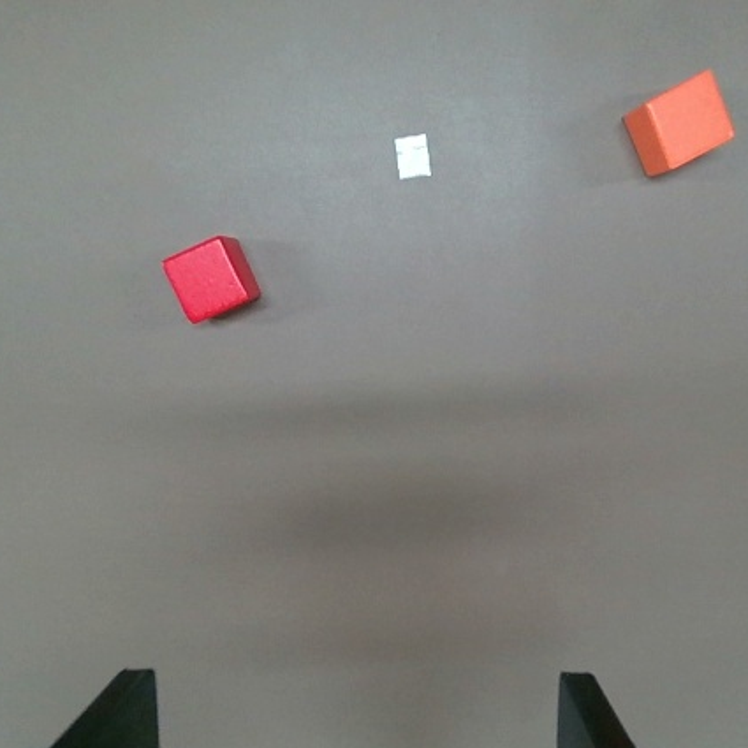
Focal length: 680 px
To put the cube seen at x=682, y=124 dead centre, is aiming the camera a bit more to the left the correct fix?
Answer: No
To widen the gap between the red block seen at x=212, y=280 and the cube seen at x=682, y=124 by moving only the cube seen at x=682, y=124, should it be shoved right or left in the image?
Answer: Right
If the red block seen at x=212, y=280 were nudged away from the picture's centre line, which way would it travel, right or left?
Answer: Left
